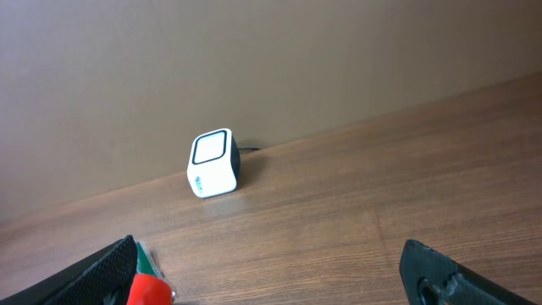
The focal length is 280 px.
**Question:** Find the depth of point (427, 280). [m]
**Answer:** Roughly 0.079 m.

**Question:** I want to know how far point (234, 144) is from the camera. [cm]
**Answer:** Roughly 55.9 cm.

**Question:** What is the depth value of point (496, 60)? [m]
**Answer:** 0.537 m from the camera.

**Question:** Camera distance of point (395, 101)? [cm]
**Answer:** Depth: 58.4 cm.

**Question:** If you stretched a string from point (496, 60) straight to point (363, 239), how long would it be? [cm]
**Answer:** approx 49.1 cm

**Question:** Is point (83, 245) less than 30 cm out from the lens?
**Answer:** No

